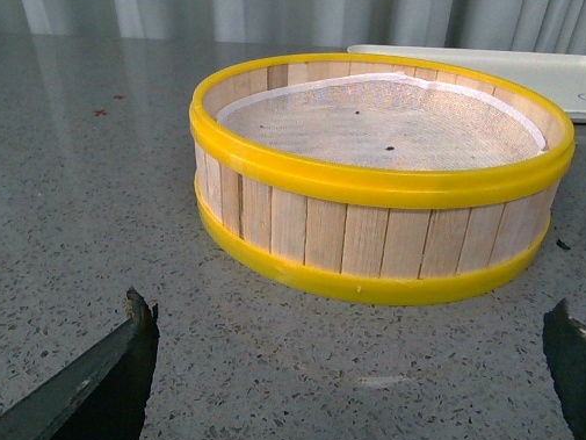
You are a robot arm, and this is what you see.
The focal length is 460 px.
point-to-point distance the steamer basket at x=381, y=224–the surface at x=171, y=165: 19.3 cm.
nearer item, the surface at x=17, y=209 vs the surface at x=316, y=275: The surface at x=316, y=275.
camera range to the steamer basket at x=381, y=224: 19.5 cm.
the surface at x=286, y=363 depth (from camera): 18.4 cm.
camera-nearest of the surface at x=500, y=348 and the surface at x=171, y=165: The surface at x=500, y=348.
